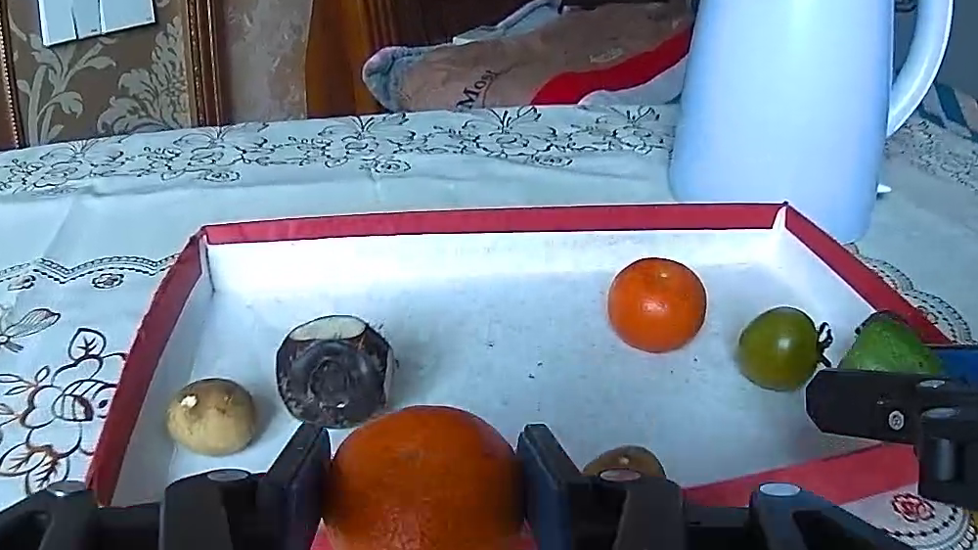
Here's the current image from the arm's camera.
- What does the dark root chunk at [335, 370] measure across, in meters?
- about 0.041 m
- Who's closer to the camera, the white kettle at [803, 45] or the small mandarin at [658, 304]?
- the small mandarin
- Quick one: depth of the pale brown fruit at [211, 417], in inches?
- about 9.3 in
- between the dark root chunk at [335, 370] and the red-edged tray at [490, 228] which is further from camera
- the red-edged tray
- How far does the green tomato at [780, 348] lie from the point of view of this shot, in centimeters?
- about 26.6 cm
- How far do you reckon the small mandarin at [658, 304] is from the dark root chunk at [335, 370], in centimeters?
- about 13.6 cm
